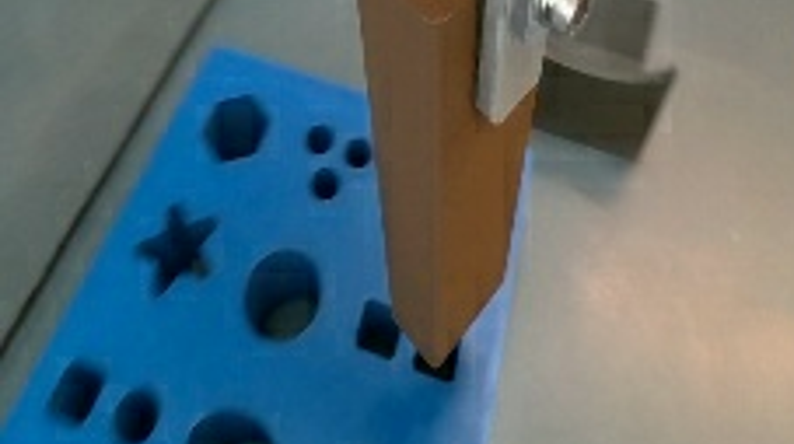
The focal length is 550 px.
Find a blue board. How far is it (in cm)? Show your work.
Position in the image: (236, 316)
Endpoints: (97, 263), (483, 435)
Apparent size = √((483 − 97)² + (435 − 263)²) = 423 px
Real size ≈ 22.4 cm
Depth = focal length × real size ÷ apparent size = 550 × 22.4 ÷ 423 = 29.1 cm
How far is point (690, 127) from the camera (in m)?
0.440
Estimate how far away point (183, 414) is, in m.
0.271
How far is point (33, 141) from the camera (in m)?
0.340
